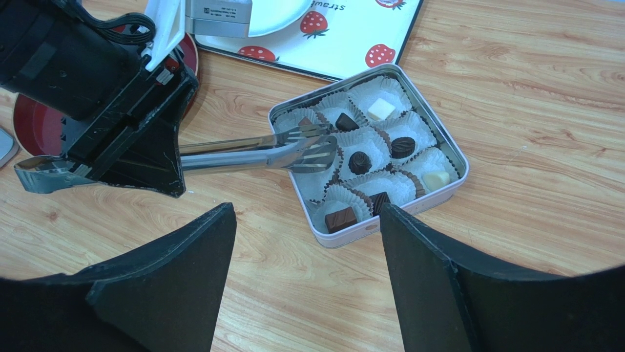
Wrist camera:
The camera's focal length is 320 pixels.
How far should the hand move laterally to line up with the square tin at pixel (433, 117)?
A) right: 14.9 centimeters B) left: 14.9 centimeters
A
How far past the fingertips, in the pointing direction, is the square tin at pixel (433, 117)?
A) 38.6 centimeters B) 6.1 centimeters C) 11.3 centimeters D) 20.9 centimeters
D
